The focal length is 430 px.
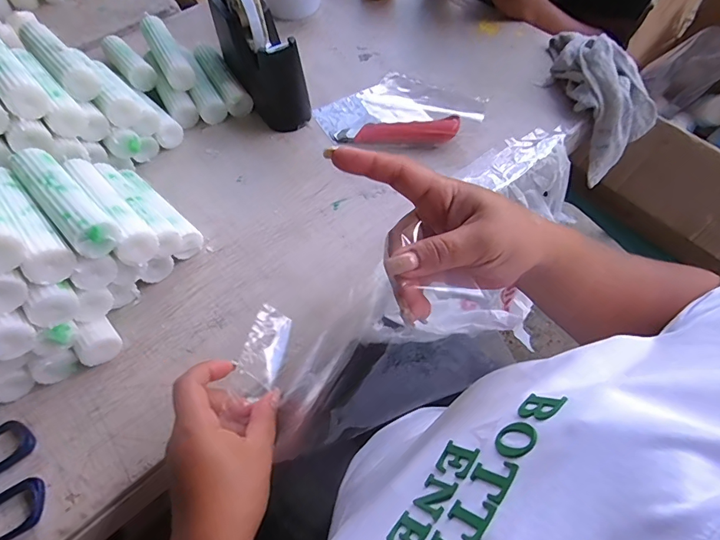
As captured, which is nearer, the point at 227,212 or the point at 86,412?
the point at 86,412

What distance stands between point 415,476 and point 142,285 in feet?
1.04

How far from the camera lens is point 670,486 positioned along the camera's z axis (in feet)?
0.49

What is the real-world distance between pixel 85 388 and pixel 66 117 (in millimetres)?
253

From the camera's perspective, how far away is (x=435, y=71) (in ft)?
1.94

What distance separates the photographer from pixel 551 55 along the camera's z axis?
0.60m

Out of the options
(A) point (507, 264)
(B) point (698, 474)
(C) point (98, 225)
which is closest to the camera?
(B) point (698, 474)

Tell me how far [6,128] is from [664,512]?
1.724 ft

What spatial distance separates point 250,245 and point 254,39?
247mm

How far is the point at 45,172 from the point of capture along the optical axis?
35.8cm

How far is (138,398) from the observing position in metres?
0.37

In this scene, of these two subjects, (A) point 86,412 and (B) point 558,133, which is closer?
(A) point 86,412

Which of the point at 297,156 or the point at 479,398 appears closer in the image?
the point at 479,398

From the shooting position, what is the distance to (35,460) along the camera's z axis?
34.0 centimetres

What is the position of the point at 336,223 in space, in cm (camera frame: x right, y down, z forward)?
(-2.5, -4.9, 45.7)

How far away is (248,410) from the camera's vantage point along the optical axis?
332 millimetres

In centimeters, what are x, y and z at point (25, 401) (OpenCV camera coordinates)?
(-28.3, 11.1, 36.7)

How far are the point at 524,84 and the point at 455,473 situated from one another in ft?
1.74

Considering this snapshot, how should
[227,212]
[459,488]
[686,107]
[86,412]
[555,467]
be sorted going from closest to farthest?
[555,467]
[459,488]
[86,412]
[227,212]
[686,107]

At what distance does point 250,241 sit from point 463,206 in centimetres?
25.8

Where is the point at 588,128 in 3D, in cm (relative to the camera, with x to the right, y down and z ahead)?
(29.0, -17.9, 54.9)

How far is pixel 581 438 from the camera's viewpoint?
17.8cm

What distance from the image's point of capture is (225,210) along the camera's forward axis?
1.580ft
